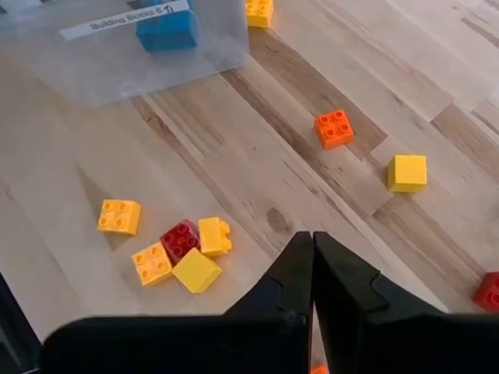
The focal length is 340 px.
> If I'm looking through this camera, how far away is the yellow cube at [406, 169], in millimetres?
325
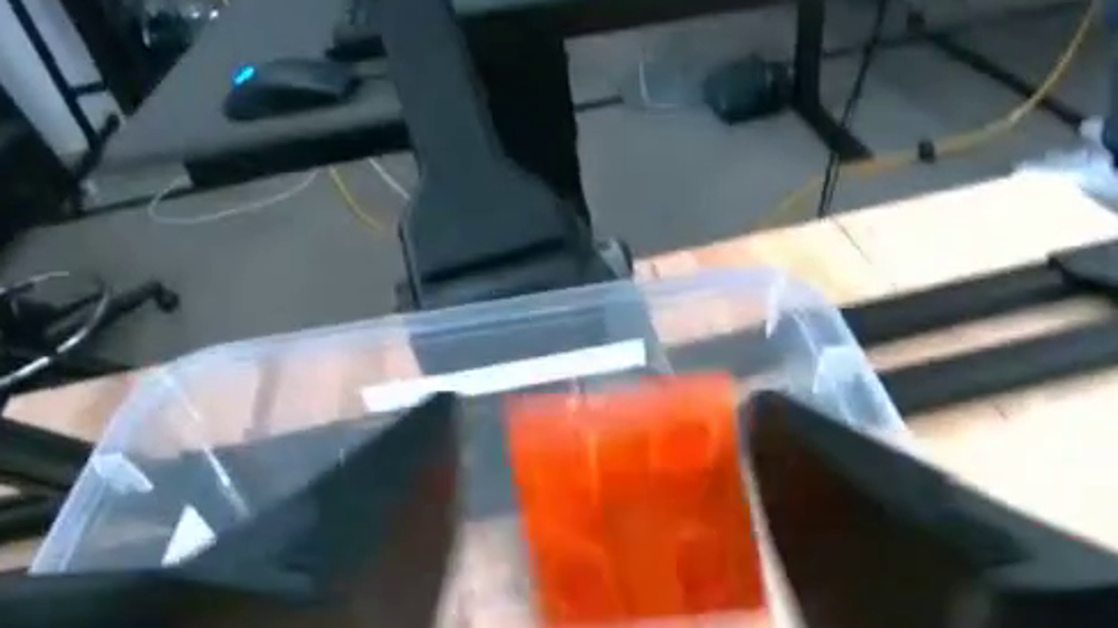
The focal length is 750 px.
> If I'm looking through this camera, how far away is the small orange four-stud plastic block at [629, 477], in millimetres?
97
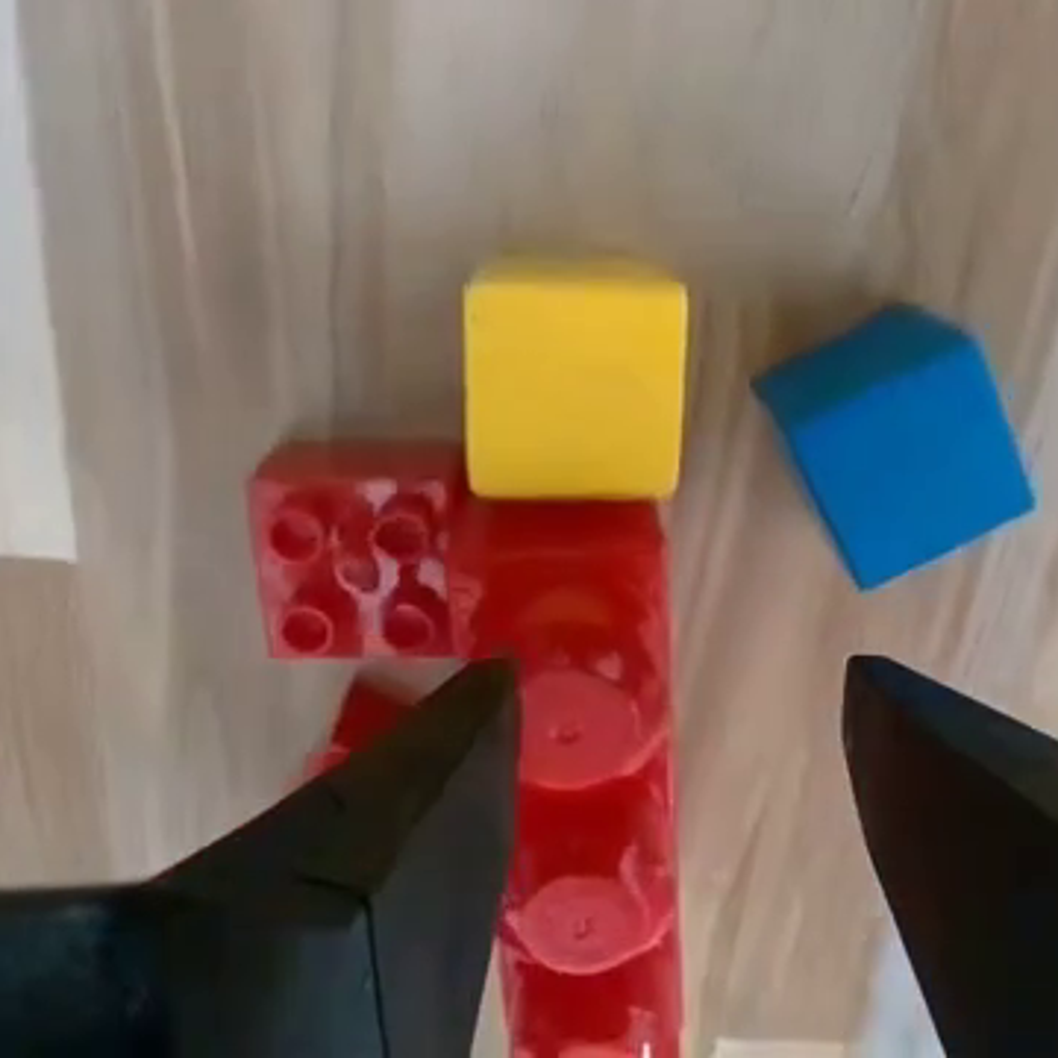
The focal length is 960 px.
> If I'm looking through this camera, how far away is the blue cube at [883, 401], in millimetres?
135
